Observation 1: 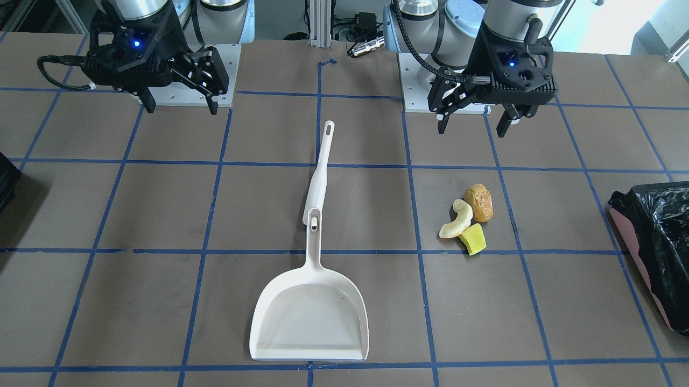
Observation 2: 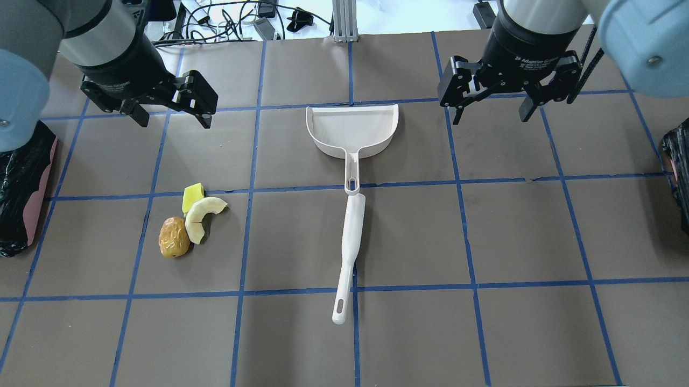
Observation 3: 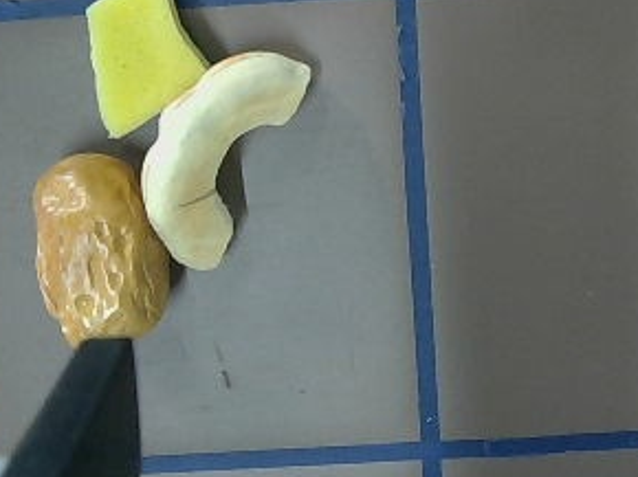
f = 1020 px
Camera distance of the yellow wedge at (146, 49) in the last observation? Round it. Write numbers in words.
nineteen inches

